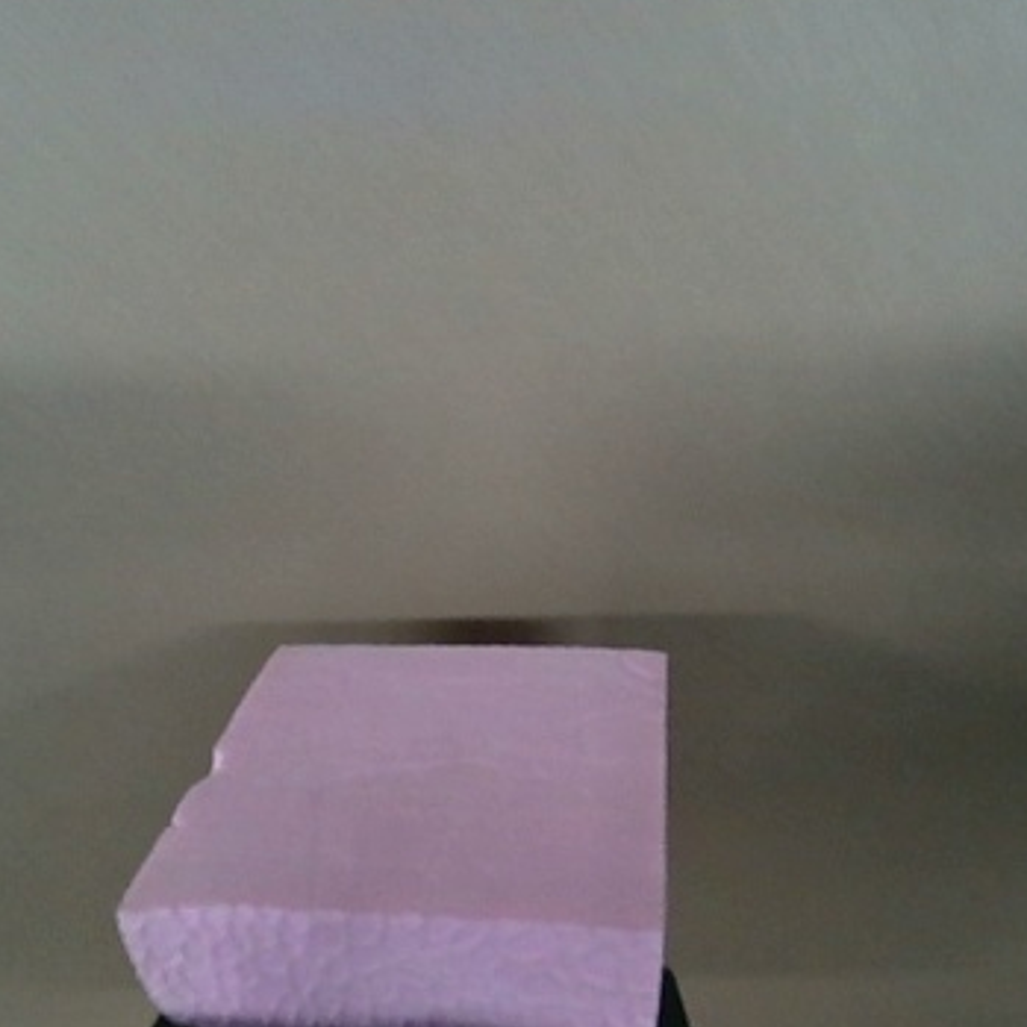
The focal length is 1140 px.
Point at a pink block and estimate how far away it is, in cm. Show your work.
Pixel: (398, 907)
Endpoints: (132, 953), (658, 974)
Apparent size = sqrt((658 - 132)^2 + (974 - 953)^2) = 526 px
Real size: about 5.8 cm
Distance from the camera = focal length * real size / apparent size = 1140 * 5.8 / 526 = 12.6 cm
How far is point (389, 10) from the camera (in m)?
0.17
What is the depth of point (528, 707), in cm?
15.8
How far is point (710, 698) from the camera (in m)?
0.21
